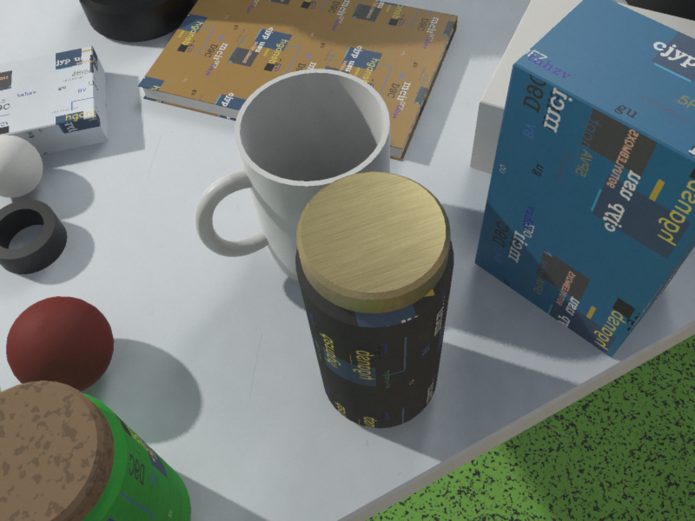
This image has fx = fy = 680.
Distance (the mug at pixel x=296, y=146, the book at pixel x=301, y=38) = 14.2 cm.
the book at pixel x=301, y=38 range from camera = 53.5 cm.
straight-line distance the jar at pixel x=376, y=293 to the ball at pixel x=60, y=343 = 19.9 cm.
